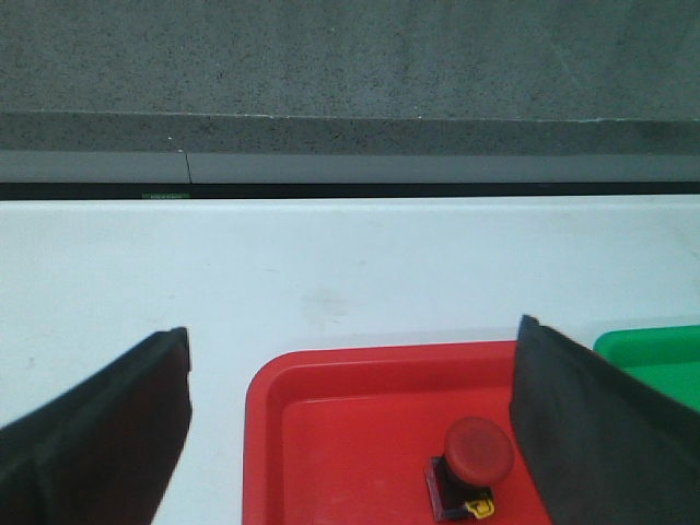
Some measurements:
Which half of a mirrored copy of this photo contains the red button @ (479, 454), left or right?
left
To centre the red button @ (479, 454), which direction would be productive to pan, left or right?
right
